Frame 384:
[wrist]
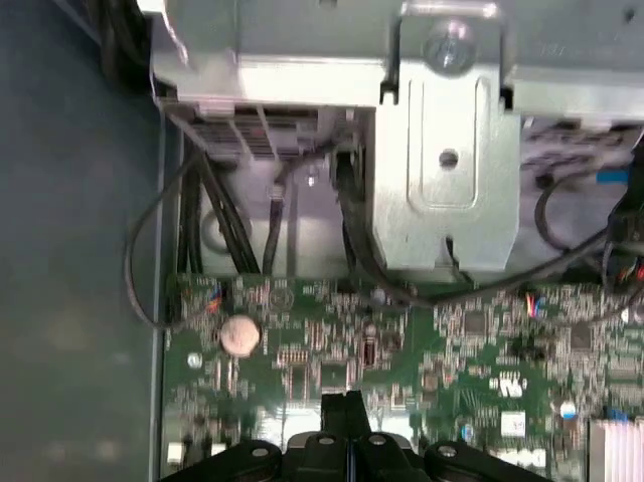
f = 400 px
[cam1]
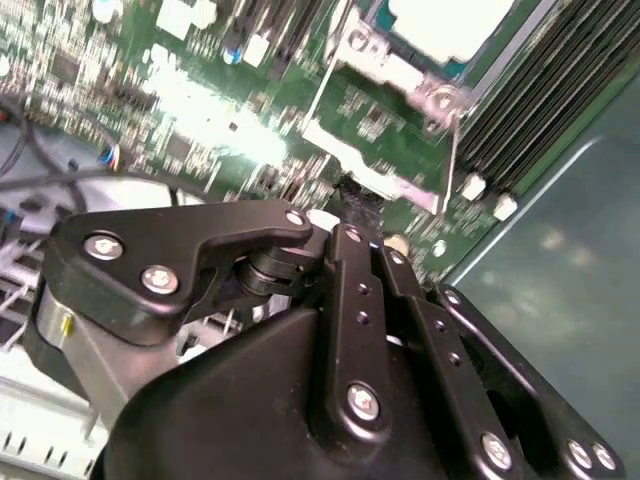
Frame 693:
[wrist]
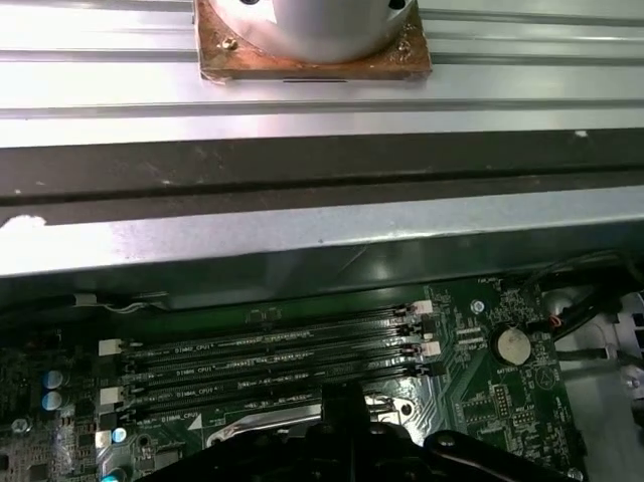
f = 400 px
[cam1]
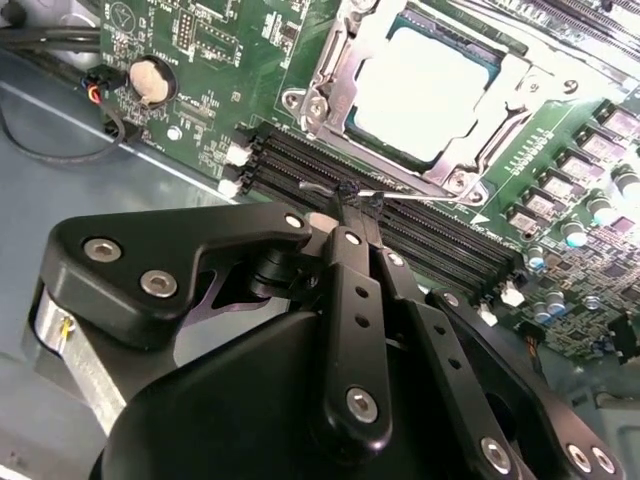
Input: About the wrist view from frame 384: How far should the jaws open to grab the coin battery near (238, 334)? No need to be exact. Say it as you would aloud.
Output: Two centimetres
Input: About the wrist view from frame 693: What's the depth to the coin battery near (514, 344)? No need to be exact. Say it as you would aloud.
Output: Twenty-two centimetres
